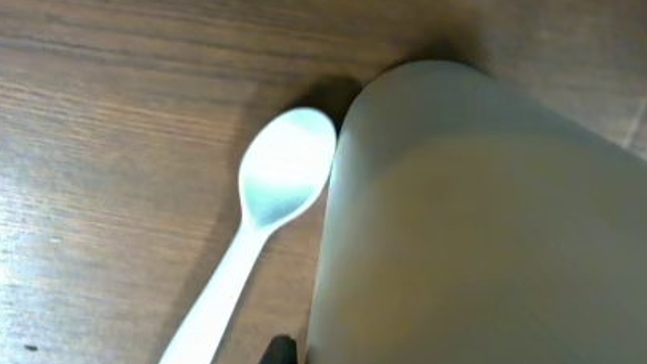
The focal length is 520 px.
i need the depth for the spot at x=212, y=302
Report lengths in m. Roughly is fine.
Roughly 0.24 m.

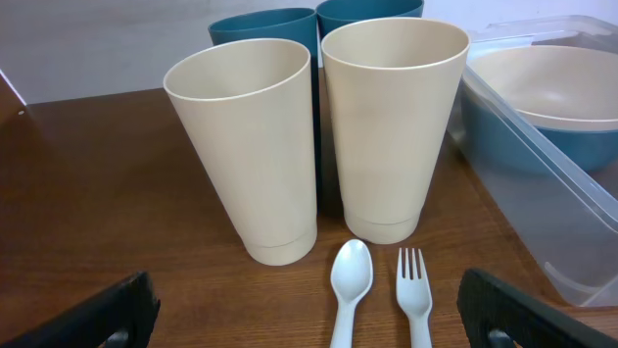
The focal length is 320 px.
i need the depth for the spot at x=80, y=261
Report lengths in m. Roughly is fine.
Roughly 0.31 m.

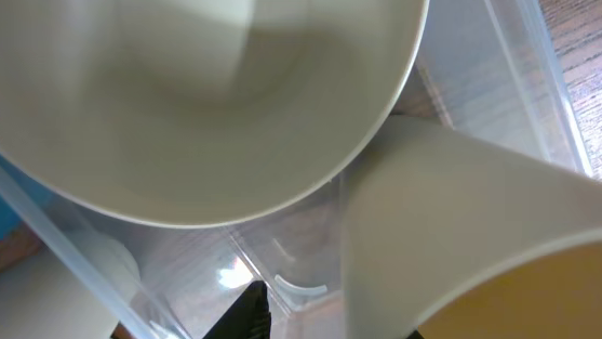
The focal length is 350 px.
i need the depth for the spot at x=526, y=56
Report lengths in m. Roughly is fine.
Roughly 0.20 m.

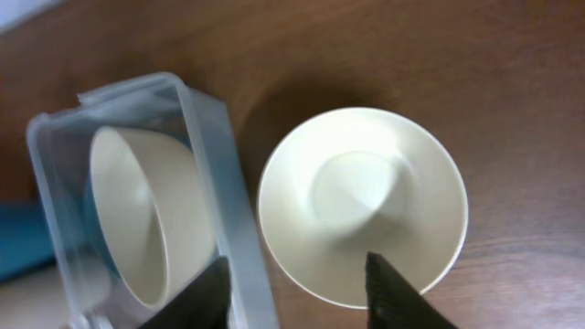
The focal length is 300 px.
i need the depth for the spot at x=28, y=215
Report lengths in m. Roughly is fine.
Roughly 0.34 m.

